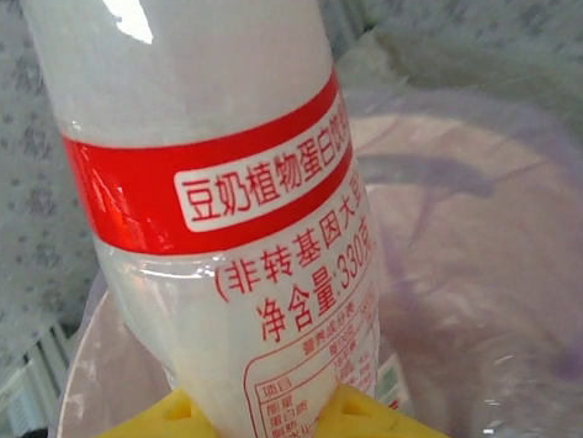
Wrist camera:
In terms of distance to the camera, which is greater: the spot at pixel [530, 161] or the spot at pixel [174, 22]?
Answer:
The spot at pixel [530, 161] is further.
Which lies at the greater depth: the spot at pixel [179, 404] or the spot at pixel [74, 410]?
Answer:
It's the spot at pixel [74, 410].
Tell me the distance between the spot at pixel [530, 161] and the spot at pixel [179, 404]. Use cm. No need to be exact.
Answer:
Around 18 cm.
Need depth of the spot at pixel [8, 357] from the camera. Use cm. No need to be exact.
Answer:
Around 73 cm.
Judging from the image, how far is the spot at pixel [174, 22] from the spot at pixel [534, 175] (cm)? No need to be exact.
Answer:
Close to 19 cm.
